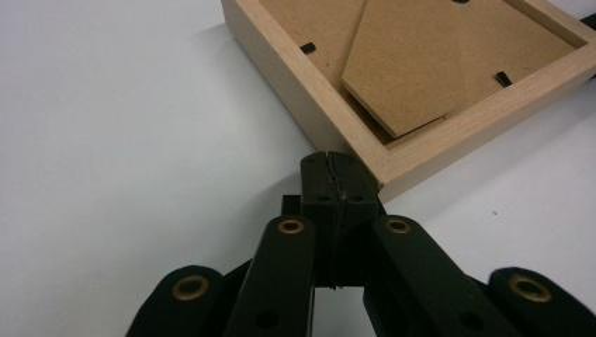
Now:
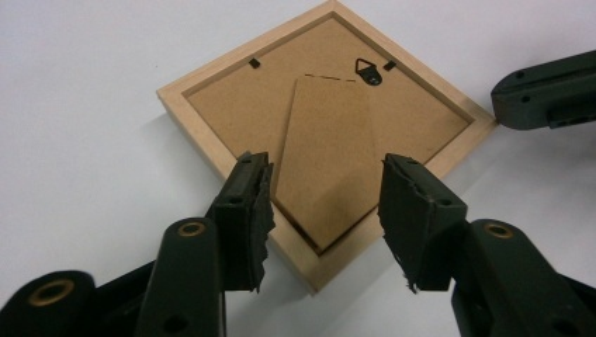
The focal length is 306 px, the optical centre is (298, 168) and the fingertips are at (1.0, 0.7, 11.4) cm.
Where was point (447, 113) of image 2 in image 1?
[549, 36]
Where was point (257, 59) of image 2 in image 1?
out of view
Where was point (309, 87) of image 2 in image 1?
out of view
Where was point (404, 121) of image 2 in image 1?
[495, 39]
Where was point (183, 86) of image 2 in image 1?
out of view
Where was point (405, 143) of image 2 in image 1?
[496, 60]
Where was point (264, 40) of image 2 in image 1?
out of view
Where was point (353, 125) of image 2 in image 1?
[436, 29]
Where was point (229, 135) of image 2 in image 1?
[292, 28]
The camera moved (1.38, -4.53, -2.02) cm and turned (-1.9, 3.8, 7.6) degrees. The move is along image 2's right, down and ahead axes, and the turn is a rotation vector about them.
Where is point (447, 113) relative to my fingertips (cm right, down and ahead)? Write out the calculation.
Match in image 1: (549, 36)
Lens distortion: small
With the camera's turn undone = (549, 36) rotated by (1.9, -3.8, -7.6) degrees = (501, 1)
Parallax in y = 1 - 113 = -112 px
Pixels from centre = 1 - 168 = -167 px
Depth = (focal length * move down - pixels from centre * move ahead) / parallax = (306 * (-4.53) - (-167) * (-2.02)) / (-112) = (-1386.18 - 337.34) / (-112) = -1723.52 / (-112) = 15.4 cm
Right of the camera = (x - centre x) * depth / focal length = (447 - 298) * 15.4 / 306 = 7.5 cm
Down from the camera = (y - centre y) * depth / focal length = (113 - 168) * 15.4 / 306 = -2.8 cm
Offset = (right, down, depth) - fingertips = (7.5, -2.8, 15.4) - (1.0, 0.7, 11.4) = (6.5, -3.5, 4.0) cm
If I closed now, would that point be between the fingertips? no
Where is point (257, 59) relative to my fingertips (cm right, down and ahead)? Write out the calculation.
Match in image 1: out of view, so can't triangulate
Depth: about 16.6 cm
Right of the camera = (x - centre x) * depth / focal length = (257 - 298) * 16.6 / 306 = -2.2 cm
Down from the camera = (y - centre y) * depth / focal length = (59 - 168) * 16.6 / 306 = -5.9 cm
Offset = (right, down, depth) - fingertips = (-2.2, -5.9, 16.6) - (1.0, 0.7, 11.4) = (-3.2, -6.6, 5.2) cm
If I closed now, would that point be between the fingertips? no
